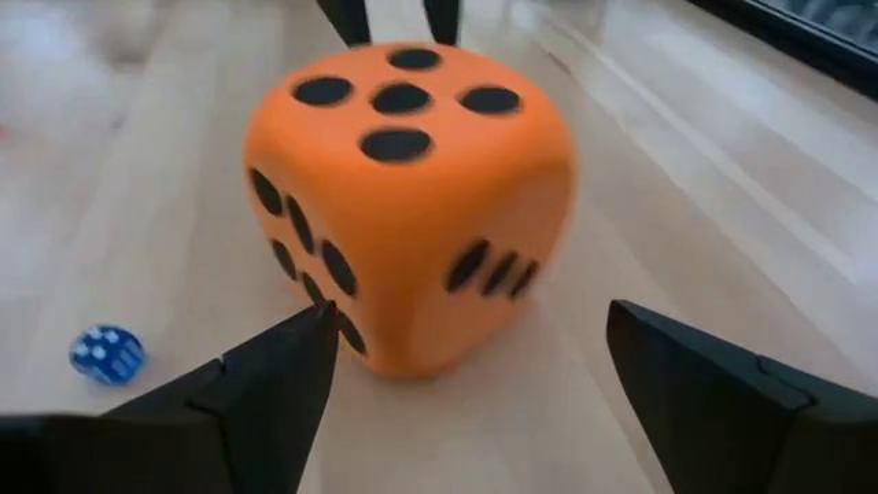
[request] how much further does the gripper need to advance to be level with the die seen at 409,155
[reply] 5 millimeters
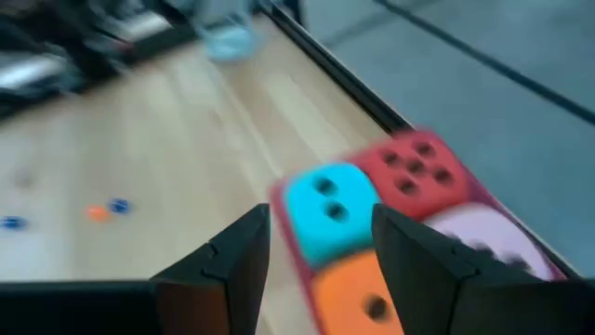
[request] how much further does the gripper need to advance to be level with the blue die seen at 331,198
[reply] 139 millimeters
